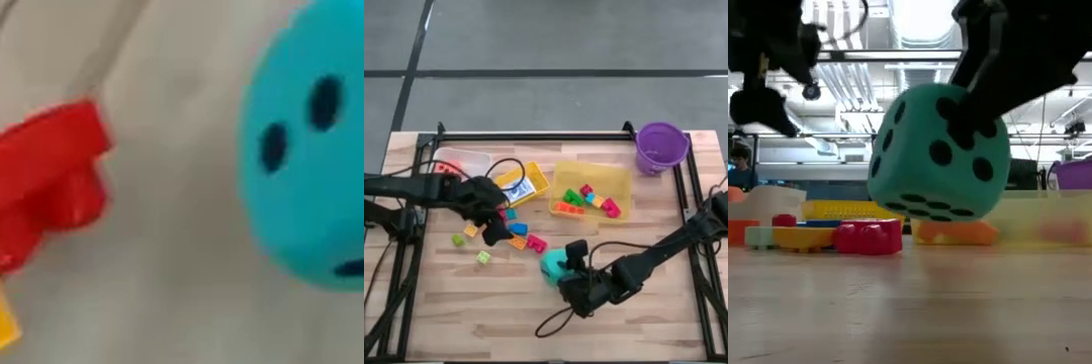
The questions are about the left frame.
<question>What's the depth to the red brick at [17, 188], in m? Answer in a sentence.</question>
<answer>Measured from the camera, the red brick at [17, 188] is 0.234 meters away.</answer>
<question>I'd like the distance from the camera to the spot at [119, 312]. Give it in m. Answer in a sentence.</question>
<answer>The spot at [119, 312] has a depth from the camera of 0.279 meters.</answer>
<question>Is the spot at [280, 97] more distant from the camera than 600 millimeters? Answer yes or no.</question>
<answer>No.</answer>
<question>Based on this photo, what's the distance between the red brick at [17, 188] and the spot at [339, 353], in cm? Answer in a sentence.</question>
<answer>The Euclidean distance from the red brick at [17, 188] to the spot at [339, 353] measures 17.6 centimeters.</answer>
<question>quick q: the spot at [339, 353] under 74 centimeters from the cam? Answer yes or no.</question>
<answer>Yes.</answer>
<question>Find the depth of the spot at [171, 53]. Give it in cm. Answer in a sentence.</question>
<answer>Measured from the camera, the spot at [171, 53] is 31.9 centimeters away.</answer>
